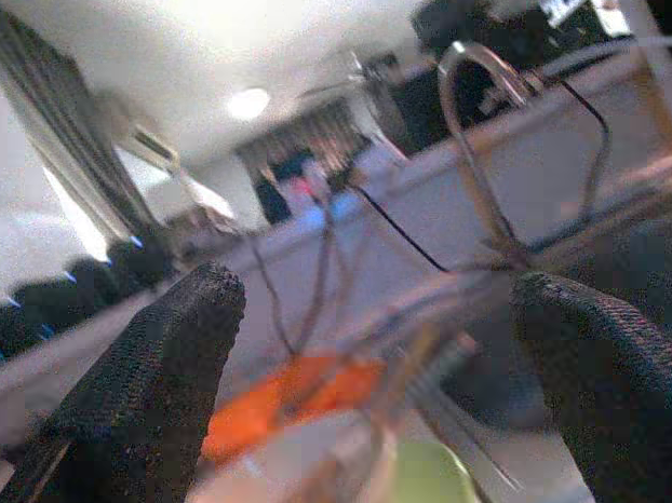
Input: Tell me the distance between the camera and the point at <569, 92>. Report lengths in cm.
Output: Roughly 67.4 cm.
Input: Distance from the point at <274, 296> to the point at <500, 253> in cm?
Output: Roughly 34.2 cm.
Input: Relative to the camera, is the point at <621, 238> nearer than the point at <277, 467>? Yes or no?
Output: no
Input: From this vantage point, how far off is the point at <336, 336> in cm?
Output: It's about 68.7 cm away.
Input: please estimate depth for the point at <500, 253>
Report lengths in cm.
Output: 64.0 cm.
Input: Estimate the distance that separates the point at <569, 92> and the point at <131, 331>. Report lengths in cm.
Output: roughly 76.6 cm
